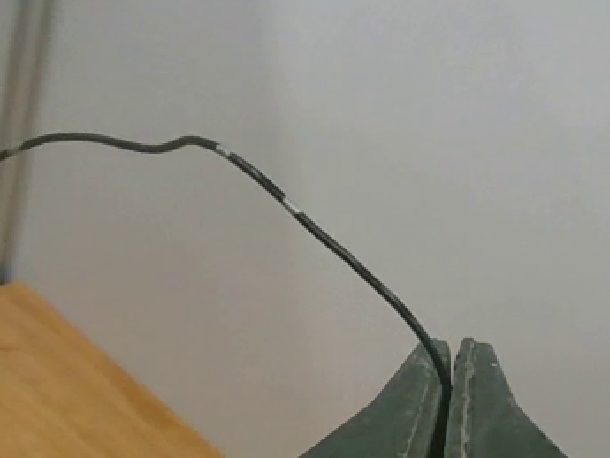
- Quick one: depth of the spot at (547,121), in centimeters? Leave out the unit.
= 58.7
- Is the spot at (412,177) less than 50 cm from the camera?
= no
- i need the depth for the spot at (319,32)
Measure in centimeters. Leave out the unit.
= 70.3
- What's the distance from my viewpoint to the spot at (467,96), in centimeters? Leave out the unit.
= 62.5
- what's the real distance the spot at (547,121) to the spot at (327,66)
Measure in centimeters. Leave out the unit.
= 21.4
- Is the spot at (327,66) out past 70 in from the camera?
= no
